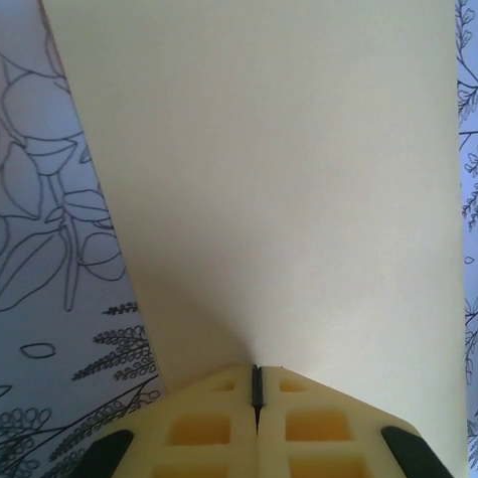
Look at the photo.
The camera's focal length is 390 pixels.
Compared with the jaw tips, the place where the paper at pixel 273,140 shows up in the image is higher.
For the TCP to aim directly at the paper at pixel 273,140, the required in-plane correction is 4 mm right and 54 mm up.
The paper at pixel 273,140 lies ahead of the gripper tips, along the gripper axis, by 19 mm.
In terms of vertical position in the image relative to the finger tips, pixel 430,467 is further down.
